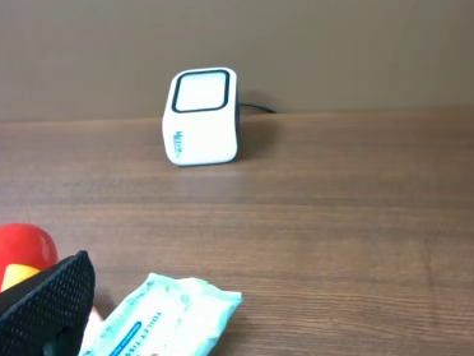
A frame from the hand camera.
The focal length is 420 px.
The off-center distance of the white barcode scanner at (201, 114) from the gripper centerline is 11 cm to the left.
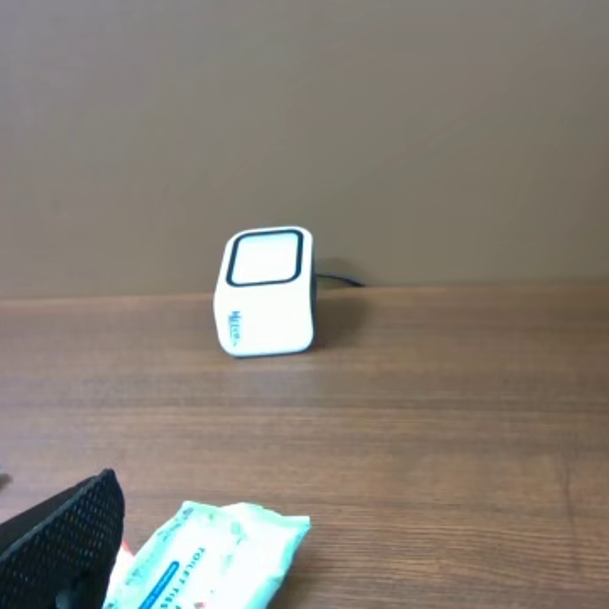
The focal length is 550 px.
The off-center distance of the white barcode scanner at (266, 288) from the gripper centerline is 11 cm to the left.
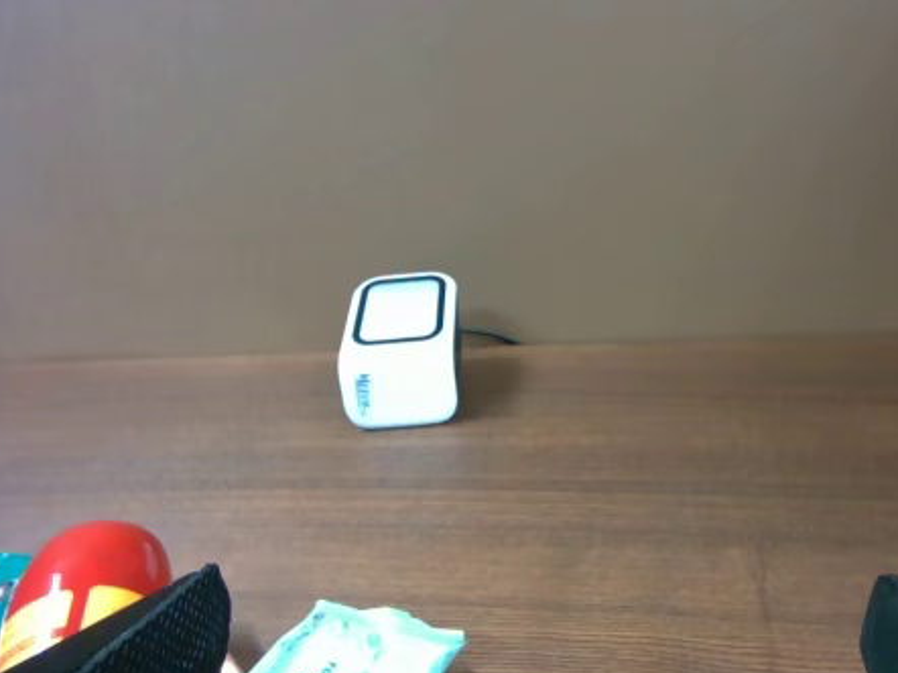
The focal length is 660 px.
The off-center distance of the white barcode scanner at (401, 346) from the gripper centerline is 11 cm to the left.
